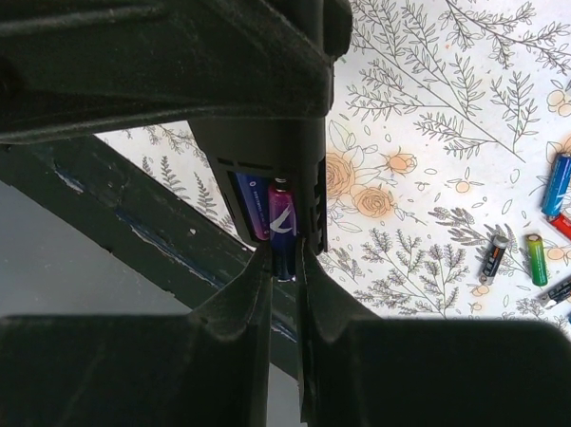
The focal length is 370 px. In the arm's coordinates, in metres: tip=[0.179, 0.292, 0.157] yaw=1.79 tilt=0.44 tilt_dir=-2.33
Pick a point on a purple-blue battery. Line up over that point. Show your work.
Purple-blue battery: pixel (564, 165)
Where the gripper would land: (285, 251)
Error right in the image: about 0.145 m
Error up in the image: about -0.004 m
Image right, in the arm's axes = (cos(yaw), sin(yaw)) = (cos(1.79), sin(1.79)) = (-0.217, 0.976)
Image up, in the arm's axes = (-sin(yaw), cos(yaw)) = (-0.976, -0.217)
Move = error right * image right + error up * image up = 0.145 * (-0.217, 0.976) + (-0.004) * (-0.976, -0.217) = (-0.028, 0.142) m
New position = tip + move = (0.179, 0.292) + (-0.028, 0.142) = (0.151, 0.434) m
Length of the move = sqrt((-0.028)^2 + 0.142^2) = 0.145 m
Lined up to begin with (within 0.02 m)? 0.145 >= 0.02, so no
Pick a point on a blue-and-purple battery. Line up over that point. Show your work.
Blue-and-purple battery: pixel (254, 187)
Where the gripper would land: (285, 251)
Error right in the image: about -0.007 m
Error up in the image: about 0.034 m
Image right, in the arm's axes = (cos(yaw), sin(yaw)) = (cos(1.79), sin(1.79)) = (-0.217, 0.976)
Image up, in the arm's axes = (-sin(yaw), cos(yaw)) = (-0.976, -0.217)
Move = error right * image right + error up * image up = -0.007 * (-0.217, 0.976) + 0.034 * (-0.976, -0.217) = (-0.032, -0.014) m
New position = tip + move = (0.179, 0.292) + (-0.032, -0.014) = (0.147, 0.278) m
Length of the move = sqrt((-0.032)^2 + (-0.014)^2) = 0.035 m
Lined up to begin with (within 0.02 m)? 0.035 >= 0.02, so no
